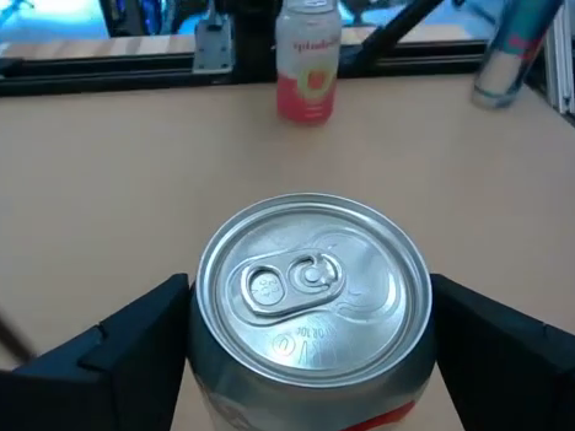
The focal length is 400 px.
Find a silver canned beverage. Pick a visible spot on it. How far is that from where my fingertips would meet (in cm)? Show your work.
Where the fingertips would meet: pixel (308, 295), depth ≈ 11.0 cm
Silver canned beverage: pixel (304, 295), depth ≈ 9.1 cm
Forward = object depth - fingertip depth = 9.1 - 11.0 = -1.9 cm
Right of the fingertips ≈ -0.3 cm
Down from the fingertips ≈ -0.3 cm
Distance = √(forward² + right² + down²) = √((-1.9)² + (-0.3)² + (-0.3)²) = 1.9 cm
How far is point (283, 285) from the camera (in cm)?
9.3
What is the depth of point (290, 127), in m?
0.49
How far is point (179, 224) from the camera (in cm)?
37.1
